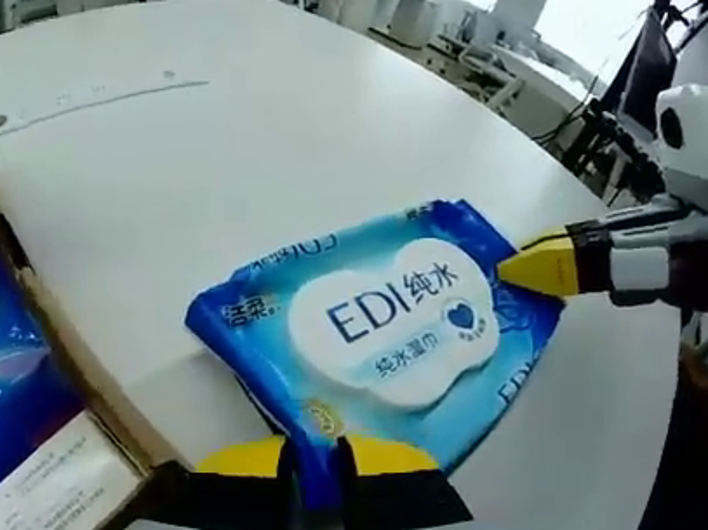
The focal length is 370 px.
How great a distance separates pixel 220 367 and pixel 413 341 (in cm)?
8.8

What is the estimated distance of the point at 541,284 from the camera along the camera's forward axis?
18.2cm

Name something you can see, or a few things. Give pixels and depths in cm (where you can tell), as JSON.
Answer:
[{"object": "open shoe box", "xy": [80, 327]}, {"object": "white bench", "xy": [272, 139], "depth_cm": 29.4}]

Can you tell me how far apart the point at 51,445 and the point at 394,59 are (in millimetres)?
699

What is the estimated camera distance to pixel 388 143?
0.348 m

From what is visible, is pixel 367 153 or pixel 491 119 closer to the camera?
pixel 367 153

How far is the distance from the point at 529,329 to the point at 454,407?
0.221 ft

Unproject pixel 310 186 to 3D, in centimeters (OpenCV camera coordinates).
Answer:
(-3.1, -5.7, 26.4)

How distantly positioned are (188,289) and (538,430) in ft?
0.704

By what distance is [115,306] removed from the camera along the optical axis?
0.515 ft

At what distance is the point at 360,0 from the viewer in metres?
3.017

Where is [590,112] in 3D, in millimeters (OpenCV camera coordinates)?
(482, -306, 581)

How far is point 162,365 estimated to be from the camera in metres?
0.148

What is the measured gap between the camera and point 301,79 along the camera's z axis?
1.339 ft

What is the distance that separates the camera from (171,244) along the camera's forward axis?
0.194 metres

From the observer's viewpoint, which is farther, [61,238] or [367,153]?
[367,153]

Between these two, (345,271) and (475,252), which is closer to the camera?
(345,271)

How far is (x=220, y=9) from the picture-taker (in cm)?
62.3
